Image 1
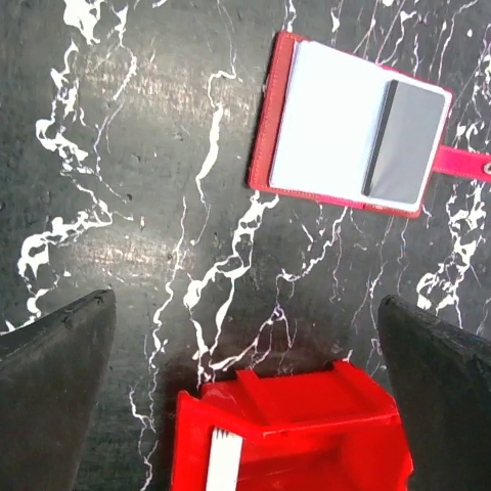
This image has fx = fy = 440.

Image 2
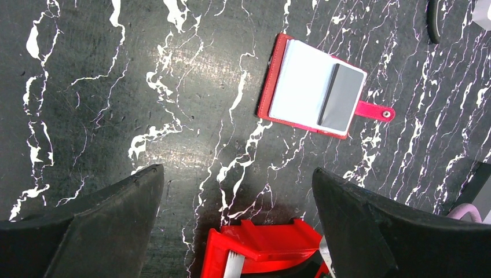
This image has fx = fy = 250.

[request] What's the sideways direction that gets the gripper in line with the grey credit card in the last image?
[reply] right
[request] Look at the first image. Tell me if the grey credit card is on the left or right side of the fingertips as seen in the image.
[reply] right
